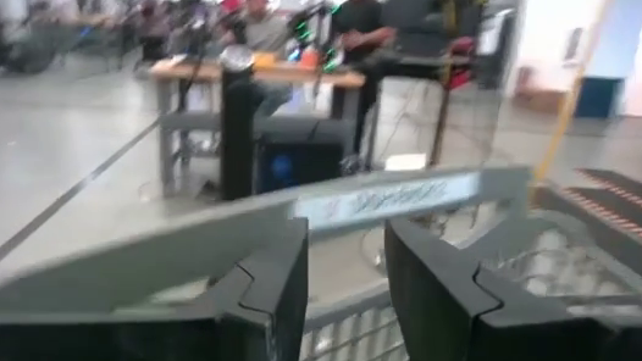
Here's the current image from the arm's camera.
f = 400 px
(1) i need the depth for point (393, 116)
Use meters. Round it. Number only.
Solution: 3.7
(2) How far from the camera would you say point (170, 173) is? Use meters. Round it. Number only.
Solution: 2.5
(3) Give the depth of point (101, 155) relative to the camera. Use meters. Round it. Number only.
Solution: 3.0
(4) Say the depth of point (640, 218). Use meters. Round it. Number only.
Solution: 2.7
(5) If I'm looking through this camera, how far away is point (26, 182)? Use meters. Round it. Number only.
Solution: 2.5
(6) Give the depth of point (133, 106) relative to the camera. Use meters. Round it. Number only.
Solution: 4.6
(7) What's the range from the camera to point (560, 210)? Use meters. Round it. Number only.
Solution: 2.7
